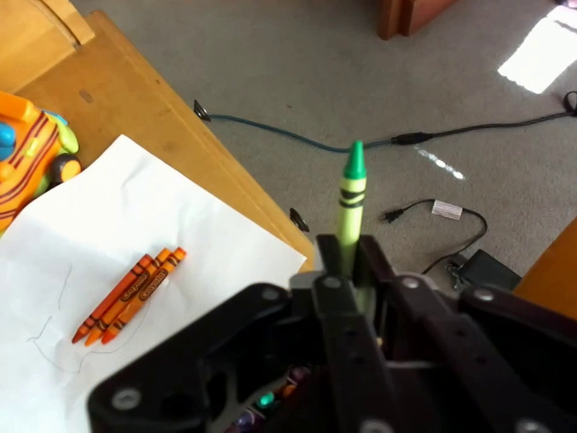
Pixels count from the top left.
Of the two, the spot at pixel (x=358, y=24) and the spot at pixel (x=549, y=227), the one nearest the camera is the spot at pixel (x=549, y=227).
From the lens, the spot at pixel (x=363, y=392) is about 8 cm away.
The spot at pixel (x=363, y=34) is more remote from the camera than the spot at pixel (x=190, y=383) by 125 cm.
The camera's distance to the spot at pixel (x=396, y=108) comes out to 124 cm.
The camera sees the spot at pixel (x=27, y=315) at a depth of 33 cm.
